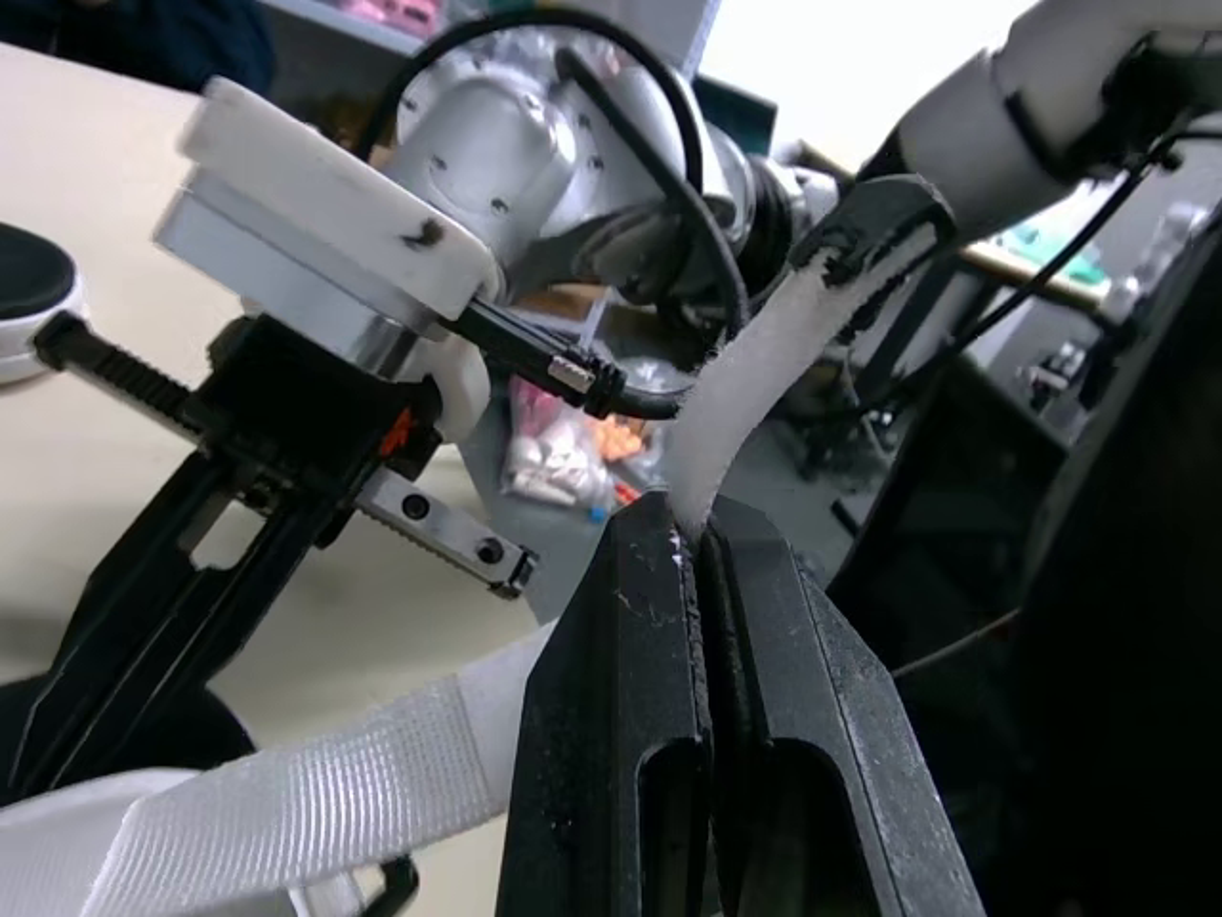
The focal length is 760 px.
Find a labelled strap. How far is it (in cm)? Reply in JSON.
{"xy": [413, 774], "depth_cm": 9.5}
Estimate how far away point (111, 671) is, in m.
0.139
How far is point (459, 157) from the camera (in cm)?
19.3
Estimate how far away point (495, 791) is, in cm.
8.9
